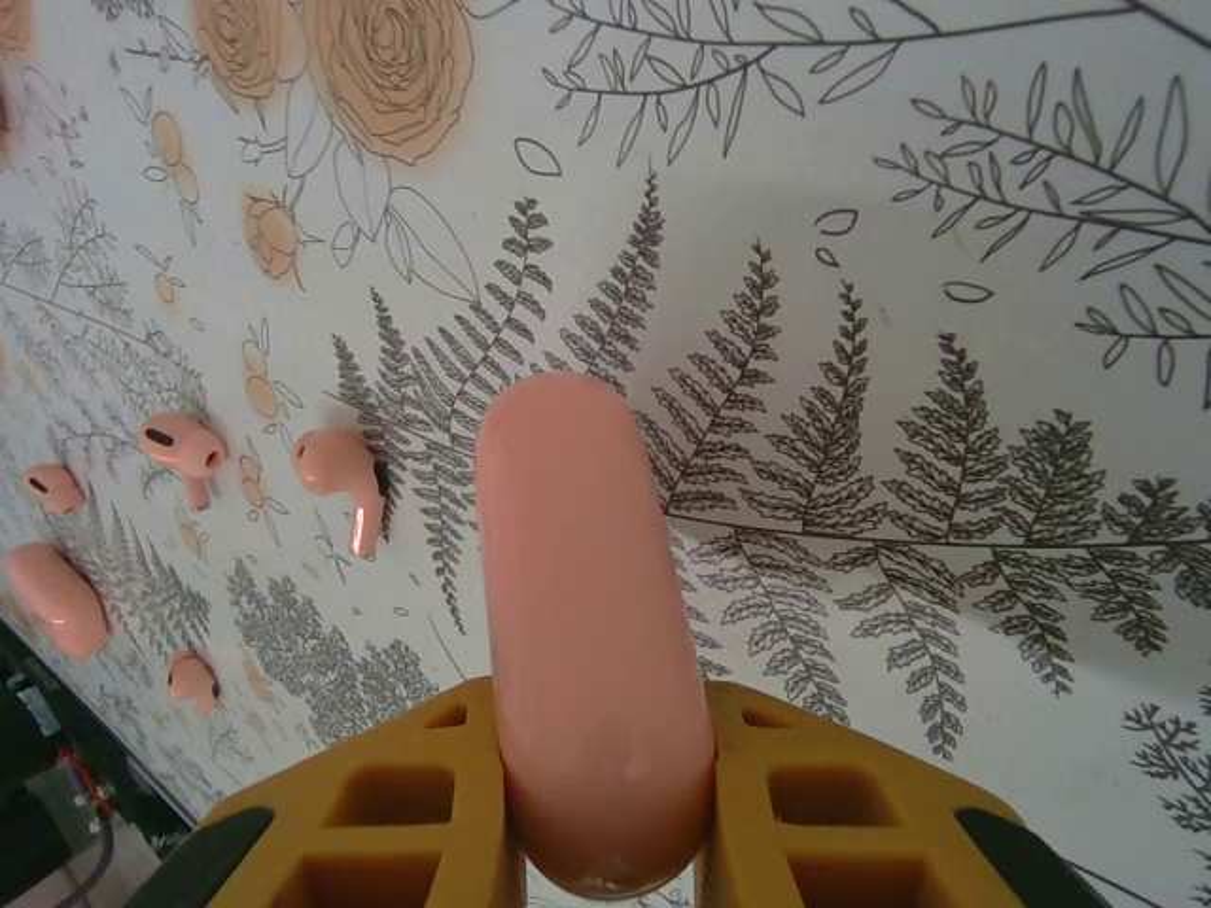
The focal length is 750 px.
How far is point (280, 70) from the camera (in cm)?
13.6
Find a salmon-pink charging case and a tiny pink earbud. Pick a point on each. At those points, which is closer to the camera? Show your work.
Salmon-pink charging case: pixel (61, 600), depth ~ 33.8 cm
Tiny pink earbud: pixel (48, 483), depth ~ 29.3 cm
Comparison: 29.3 < 33.8
Closer: tiny pink earbud
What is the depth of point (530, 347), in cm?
12.5
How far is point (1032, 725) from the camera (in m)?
0.098
